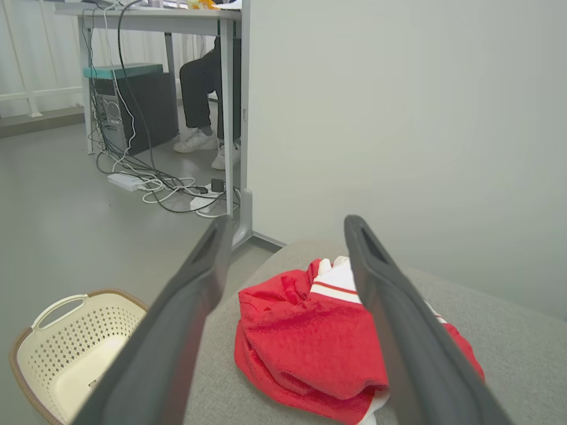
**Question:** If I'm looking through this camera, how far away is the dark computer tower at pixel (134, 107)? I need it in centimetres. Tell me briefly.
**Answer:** I'd estimate 173.6 cm.

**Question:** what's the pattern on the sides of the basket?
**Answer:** Rows of small holes

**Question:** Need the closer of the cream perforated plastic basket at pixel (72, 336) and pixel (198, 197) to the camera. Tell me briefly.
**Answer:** Closer: the cream perforated plastic basket at pixel (72, 336)

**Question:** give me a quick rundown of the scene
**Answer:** Two gripper fingers are over a red and white piece of fabric on a grey surface, with a plastic basket off to the left. A large pale panel fills the right side. Behind it on the left there's a desk with a computer tower and loose cables under it, and someone's legs and shoes are visible.

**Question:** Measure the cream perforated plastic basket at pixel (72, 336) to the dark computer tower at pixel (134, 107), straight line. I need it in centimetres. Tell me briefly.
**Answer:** Around 148.1 cm, point to point.

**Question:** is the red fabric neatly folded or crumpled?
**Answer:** Crumpled

